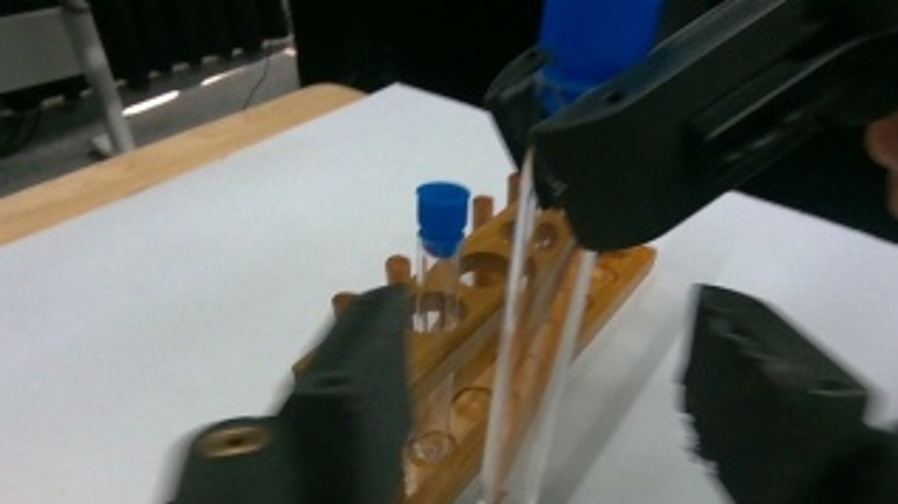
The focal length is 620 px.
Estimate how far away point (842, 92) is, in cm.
8.8
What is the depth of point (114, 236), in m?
0.371
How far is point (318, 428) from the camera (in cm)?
7.4
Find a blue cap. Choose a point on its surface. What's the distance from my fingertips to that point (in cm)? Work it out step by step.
Where the fingertips would meet: pixel (548, 323), depth ~ 11.2 cm
Blue cap: pixel (440, 193), depth ~ 18.6 cm
Ahead = object depth - fingertip depth = 18.6 - 11.2 = 7.4 cm
Right of the fingertips ~ -2.6 cm
Down from the fingertips ~ -3.8 cm
Straight-line distance = sqrt(ahead**2 + right**2 + down**2) = sqrt(7.4**2 + (-2.6)**2 + (-3.8)**2) = 8.7 cm
